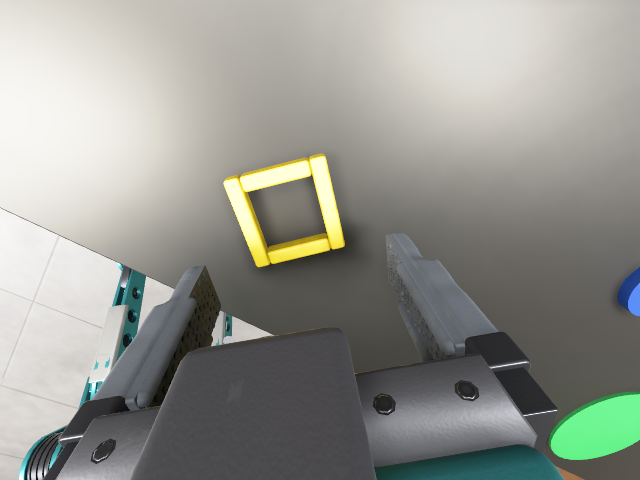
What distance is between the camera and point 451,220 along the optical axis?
18.2 cm

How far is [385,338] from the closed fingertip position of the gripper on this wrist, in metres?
0.109

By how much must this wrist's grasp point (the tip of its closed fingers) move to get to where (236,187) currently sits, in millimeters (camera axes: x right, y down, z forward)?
(-33, -45, -4)

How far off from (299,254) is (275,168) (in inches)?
2.07

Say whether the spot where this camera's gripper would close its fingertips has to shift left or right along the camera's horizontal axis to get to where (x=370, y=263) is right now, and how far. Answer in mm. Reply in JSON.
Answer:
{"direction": "right", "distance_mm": 44}

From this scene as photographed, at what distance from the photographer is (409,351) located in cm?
23.3

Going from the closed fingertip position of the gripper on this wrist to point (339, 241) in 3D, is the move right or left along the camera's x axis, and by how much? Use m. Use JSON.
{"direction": "right", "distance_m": 0.022}

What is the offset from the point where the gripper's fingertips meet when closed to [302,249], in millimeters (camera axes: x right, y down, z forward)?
(0, -11, 16)

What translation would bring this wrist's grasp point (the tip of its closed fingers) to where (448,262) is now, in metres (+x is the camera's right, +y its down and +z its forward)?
(0.098, -0.002, 0.040)

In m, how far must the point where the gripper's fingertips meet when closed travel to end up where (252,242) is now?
0.034

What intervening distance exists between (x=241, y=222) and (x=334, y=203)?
0.053 metres

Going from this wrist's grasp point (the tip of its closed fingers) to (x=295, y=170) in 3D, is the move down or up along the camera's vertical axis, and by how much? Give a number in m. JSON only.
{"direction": "up", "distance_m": 0.053}

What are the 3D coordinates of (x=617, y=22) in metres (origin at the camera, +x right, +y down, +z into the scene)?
(0.143, -0.105, 0.140)

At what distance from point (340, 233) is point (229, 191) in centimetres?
6.6

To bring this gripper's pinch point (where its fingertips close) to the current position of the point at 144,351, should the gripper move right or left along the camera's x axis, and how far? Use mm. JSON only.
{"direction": "left", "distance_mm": 50}

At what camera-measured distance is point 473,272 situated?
20.2cm

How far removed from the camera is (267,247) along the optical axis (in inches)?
7.05

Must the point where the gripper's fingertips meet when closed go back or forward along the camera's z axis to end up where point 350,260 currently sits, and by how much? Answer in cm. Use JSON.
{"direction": "forward", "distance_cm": 3.3}

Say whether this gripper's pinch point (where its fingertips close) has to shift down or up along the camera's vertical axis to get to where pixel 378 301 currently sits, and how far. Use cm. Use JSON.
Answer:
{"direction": "down", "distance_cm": 2.7}

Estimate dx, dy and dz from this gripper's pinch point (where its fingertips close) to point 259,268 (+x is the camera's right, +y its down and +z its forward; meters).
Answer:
(-0.029, 0.001, 0.031)
